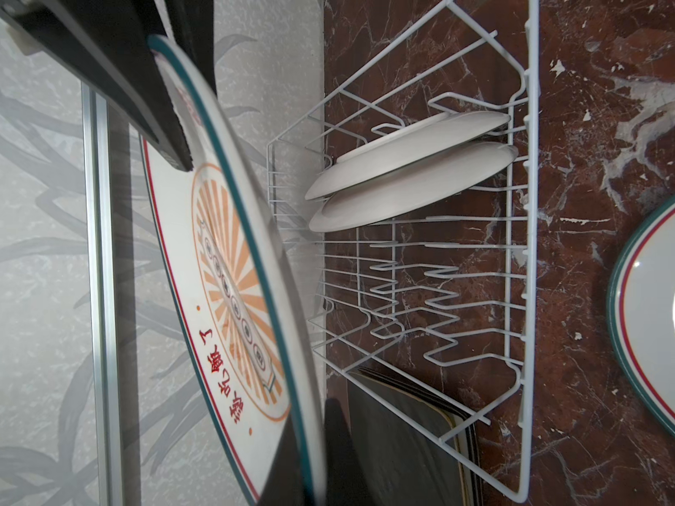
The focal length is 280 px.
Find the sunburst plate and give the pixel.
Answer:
(230, 271)

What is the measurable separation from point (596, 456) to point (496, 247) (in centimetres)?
18.1

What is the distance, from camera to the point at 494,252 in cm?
31.4

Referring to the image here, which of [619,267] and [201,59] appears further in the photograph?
[619,267]

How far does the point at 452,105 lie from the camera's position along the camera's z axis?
34.8 centimetres

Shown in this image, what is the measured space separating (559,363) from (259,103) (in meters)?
0.592

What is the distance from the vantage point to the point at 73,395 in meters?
0.415

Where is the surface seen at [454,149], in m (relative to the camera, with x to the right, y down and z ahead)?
(0.083, -0.070, 0.211)

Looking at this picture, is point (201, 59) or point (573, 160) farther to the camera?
point (573, 160)

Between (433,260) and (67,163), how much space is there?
54.8 centimetres

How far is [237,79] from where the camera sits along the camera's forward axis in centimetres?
53.3

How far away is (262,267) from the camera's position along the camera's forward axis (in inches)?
2.07

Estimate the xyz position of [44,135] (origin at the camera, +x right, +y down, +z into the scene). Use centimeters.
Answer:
(-42.9, -16.2, 38.6)

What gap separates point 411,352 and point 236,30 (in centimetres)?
61.8

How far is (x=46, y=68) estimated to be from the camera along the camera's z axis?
1.259 ft

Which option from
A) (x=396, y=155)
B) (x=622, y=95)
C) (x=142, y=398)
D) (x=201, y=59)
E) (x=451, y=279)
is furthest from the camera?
(x=142, y=398)

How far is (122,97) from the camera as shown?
0.107 meters

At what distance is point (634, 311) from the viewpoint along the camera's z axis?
0.216m
